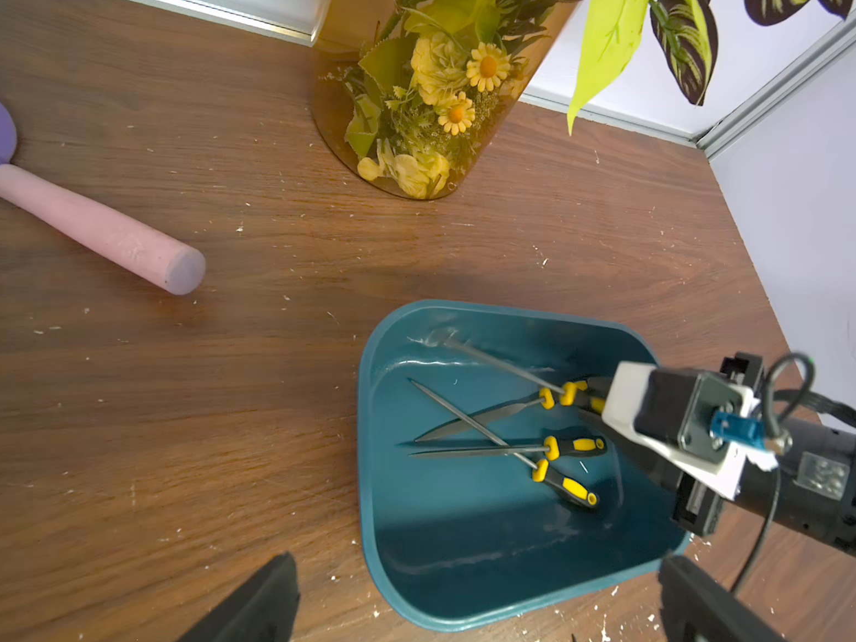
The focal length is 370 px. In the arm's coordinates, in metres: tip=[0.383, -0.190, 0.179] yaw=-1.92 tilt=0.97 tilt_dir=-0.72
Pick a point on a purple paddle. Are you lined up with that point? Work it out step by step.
Purple paddle: at (166, 261)
Spot straight below the gripper: (380, 547)
Gap right in the image ≈ -0.116 m
Gap up in the image ≈ 0.125 m
Image right, in the arm's axes = (cos(yaw), sin(yaw)) = (cos(-1.92), sin(-1.92)) = (-0.342, -0.940)
Image up, in the arm's axes = (-sin(yaw), cos(yaw)) = (0.940, -0.342)
Move = gap right · image right + gap up · image up = -0.116 · (-0.342, -0.940) + 0.125 · (0.940, -0.342) = (0.157, 0.066) m
Goal = tip + move = (0.383, -0.190) + (0.157, 0.066) = (0.540, -0.124) m
Distance to move = √(0.157² + 0.066²) = 0.170 m
Lined up (within 0.02 m)? 0.170 ≥ 0.02, so no
